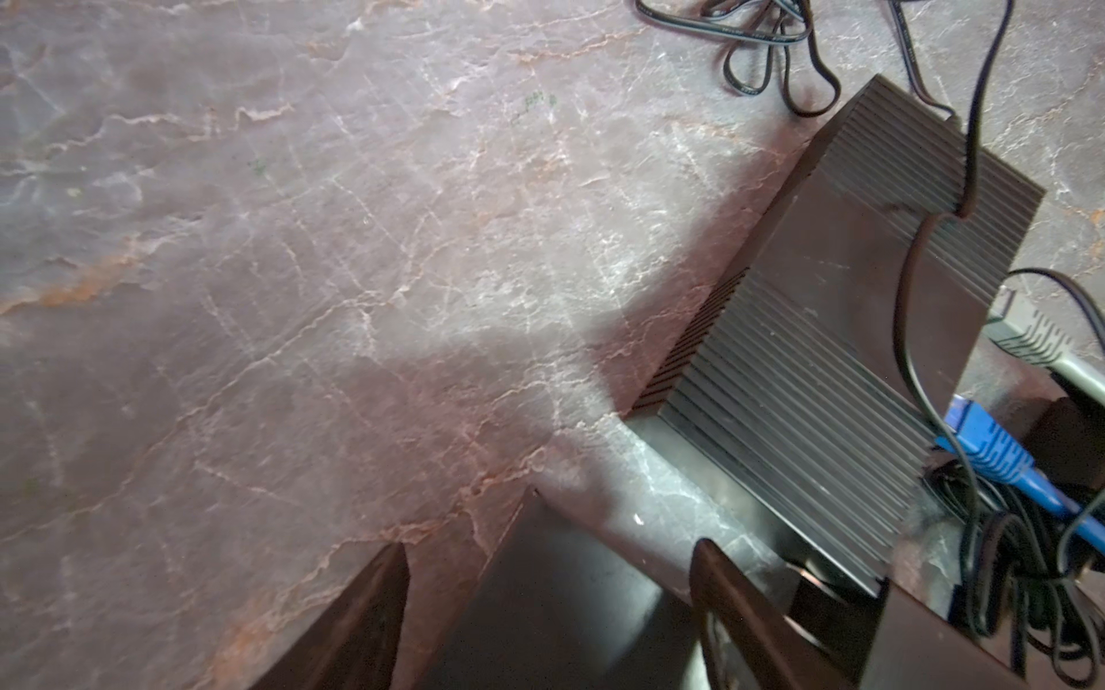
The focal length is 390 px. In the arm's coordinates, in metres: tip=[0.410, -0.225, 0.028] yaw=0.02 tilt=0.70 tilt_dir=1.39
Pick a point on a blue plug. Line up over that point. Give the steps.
Blue plug: pixel (999, 458)
Spot straight below the gripper: (545, 567)
Error right in the picture ≈ 0.136 m
Error up in the picture ≈ 0.021 m
Picture right, in the arm's axes = (cos(yaw), sin(yaw)) = (cos(0.02), sin(0.02)) = (1.000, 0.020)
Picture up, in the arm's axes = (-sin(yaw), cos(yaw)) = (-0.020, 1.000)
Move = error right * picture right + error up * picture up = 0.136 * (1.000, 0.020) + 0.021 * (-0.020, 1.000) = (0.136, 0.024) m
Target = tip + move = (0.410, -0.225) + (0.136, 0.024) = (0.546, -0.201) m
Distance to move = sqrt(0.136^2 + 0.024^2) = 0.138 m
Lined up before moving (within 0.02 m)? 0.138 >= 0.02, so no
